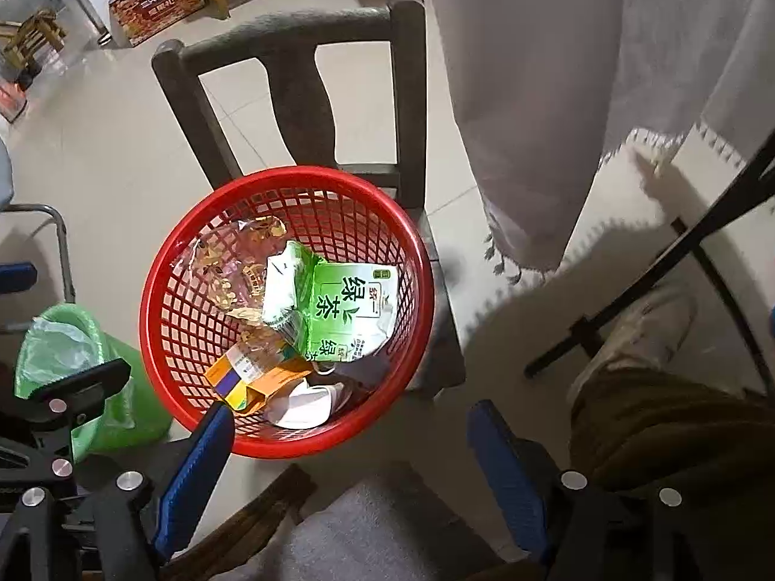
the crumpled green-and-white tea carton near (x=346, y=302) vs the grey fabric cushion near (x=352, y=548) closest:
The grey fabric cushion.
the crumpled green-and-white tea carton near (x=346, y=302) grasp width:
3.8 in.
